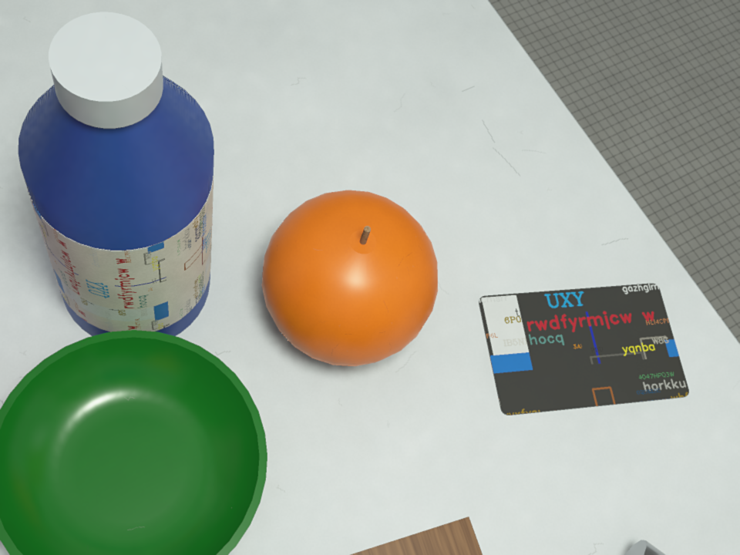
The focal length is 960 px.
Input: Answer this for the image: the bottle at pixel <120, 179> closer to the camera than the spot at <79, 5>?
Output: Yes
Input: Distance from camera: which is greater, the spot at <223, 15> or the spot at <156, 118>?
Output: spot at <223, 15>
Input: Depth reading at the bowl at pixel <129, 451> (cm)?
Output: 36.2
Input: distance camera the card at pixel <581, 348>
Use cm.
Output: 41.5
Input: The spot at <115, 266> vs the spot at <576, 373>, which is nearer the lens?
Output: spot at <115, 266>
